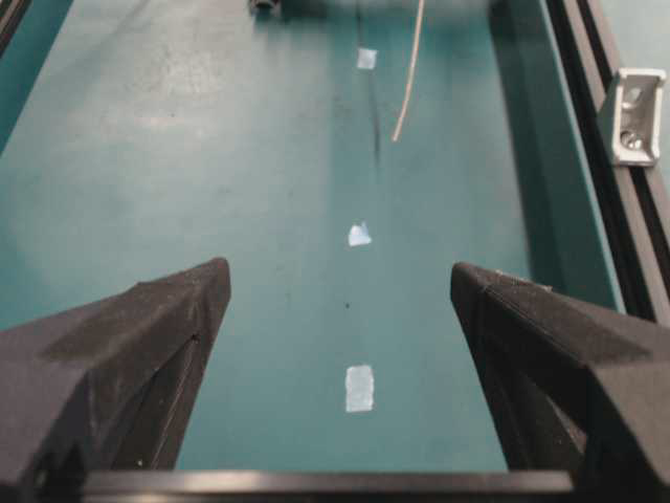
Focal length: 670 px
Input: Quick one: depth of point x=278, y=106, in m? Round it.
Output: approx. 0.34 m
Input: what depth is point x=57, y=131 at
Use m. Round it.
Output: approx. 0.33 m
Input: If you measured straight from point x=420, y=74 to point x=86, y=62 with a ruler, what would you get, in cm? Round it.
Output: approx. 18 cm
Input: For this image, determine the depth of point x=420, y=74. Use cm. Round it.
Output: approx. 36 cm
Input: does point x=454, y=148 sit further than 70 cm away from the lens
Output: no
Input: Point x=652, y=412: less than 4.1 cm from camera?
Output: no
